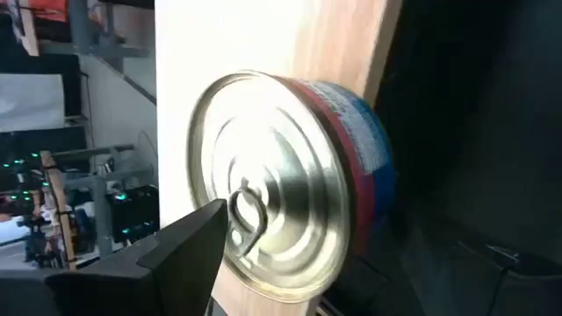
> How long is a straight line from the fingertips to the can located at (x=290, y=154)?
~2.7 cm.
